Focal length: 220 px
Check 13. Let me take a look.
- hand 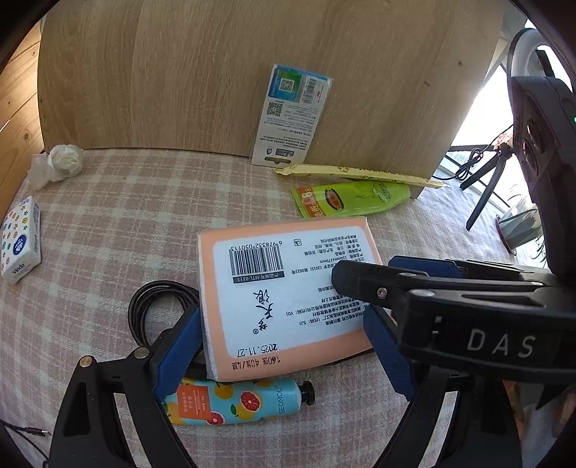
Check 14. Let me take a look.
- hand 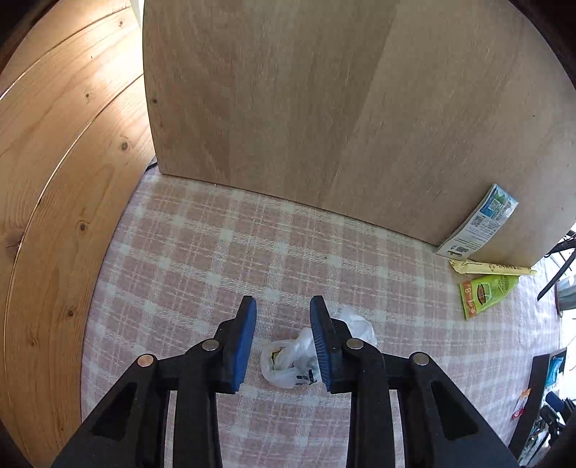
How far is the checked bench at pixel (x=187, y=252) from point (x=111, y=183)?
From the checked bench at pixel (x=187, y=252) to point (x=111, y=183) it is 95 mm.
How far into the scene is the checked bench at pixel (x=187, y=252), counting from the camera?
The camera is separated from the checked bench at pixel (x=187, y=252) by 158 mm.
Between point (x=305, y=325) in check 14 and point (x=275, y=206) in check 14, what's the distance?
Taking depth into account, point (x=305, y=325) in check 14 and point (x=275, y=206) in check 14 are 99 mm apart.
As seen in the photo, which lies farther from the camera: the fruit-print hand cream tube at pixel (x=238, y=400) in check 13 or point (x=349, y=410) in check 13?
Looking at the fruit-print hand cream tube at pixel (x=238, y=400) in check 13 and point (x=349, y=410) in check 13, the one further back is point (x=349, y=410) in check 13.
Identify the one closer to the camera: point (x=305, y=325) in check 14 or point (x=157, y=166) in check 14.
Weighing point (x=305, y=325) in check 14 against point (x=157, y=166) in check 14 for camera distance, the nearer is point (x=305, y=325) in check 14.
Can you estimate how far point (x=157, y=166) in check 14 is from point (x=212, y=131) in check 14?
In the real scene, point (x=212, y=131) in check 14 and point (x=157, y=166) in check 14 are separated by 79 mm, point to point.
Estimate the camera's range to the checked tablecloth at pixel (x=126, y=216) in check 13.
The checked tablecloth at pixel (x=126, y=216) in check 13 lies at roughly 150 mm from the camera.
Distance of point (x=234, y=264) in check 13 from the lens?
The distance between the camera and point (x=234, y=264) in check 13 comes out to 111 mm.
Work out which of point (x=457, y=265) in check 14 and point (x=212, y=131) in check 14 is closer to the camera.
Of point (x=457, y=265) in check 14 and point (x=212, y=131) in check 14, the lower depth value goes to point (x=212, y=131) in check 14.
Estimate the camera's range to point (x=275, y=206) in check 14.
The distance from the camera to point (x=275, y=206) in check 14 is 184 mm.
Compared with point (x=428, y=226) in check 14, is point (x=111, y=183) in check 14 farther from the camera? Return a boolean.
False
